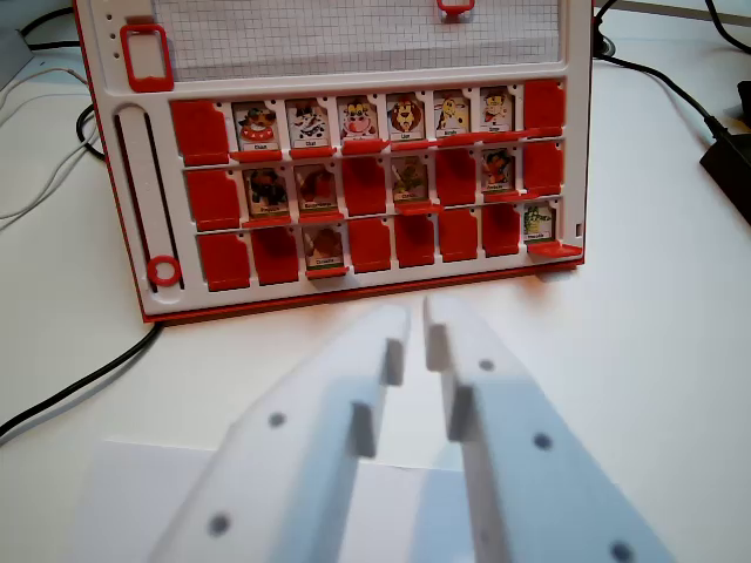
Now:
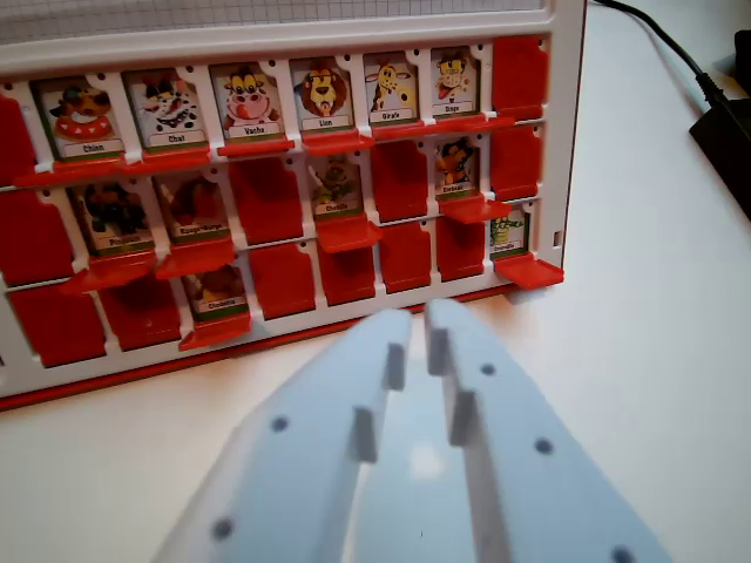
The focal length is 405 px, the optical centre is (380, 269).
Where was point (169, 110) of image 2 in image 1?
[308, 125]
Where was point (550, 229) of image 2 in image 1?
[573, 221]
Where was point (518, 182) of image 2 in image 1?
[544, 183]
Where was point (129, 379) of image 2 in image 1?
[258, 310]
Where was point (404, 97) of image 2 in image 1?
[460, 120]
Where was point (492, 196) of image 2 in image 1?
[524, 192]
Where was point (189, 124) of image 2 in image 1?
[319, 135]
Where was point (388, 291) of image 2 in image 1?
[444, 260]
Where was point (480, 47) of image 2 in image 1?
[514, 87]
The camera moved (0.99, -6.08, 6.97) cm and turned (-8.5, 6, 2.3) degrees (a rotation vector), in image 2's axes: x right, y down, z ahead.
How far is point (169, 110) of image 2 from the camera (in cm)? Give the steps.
Match in image 1: (308, 125)
Lens distortion: small
Corrected for the turn = (308, 125) rotated by (8.5, -6, -2.3) degrees = (249, 52)
Disparity in x = 249 - 169 = 80 px
Pixels from centre = 249 - 380 = -131 px
Depth = (focal length × move right - pixels from centre × move ahead) / disparity = (405 × 0.99 - (-131) × 6.97) / 80 = (400.95 - (-913.07)) / 80 = 1314.02 / 80 = 16.4 cm
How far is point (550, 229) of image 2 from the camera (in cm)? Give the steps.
Match in image 1: (573, 221)
Lens distortion: small
Corrected for the turn = (573, 221) rotated by (8.5, -6, -2.3) degrees = (525, 155)
Disparity in y = 155 - 229 = -74 px
Pixels from centre = 155 - 269 = -114 px
Depth = (focal length × move down - pixels from centre × move ahead) / disparity = (405 × (-6.08) - (-114) × 6.97) / (-74) = (-2462.4 - (-794.58)) / (-74) = -1667.82 / (-74) = 22.5 cm
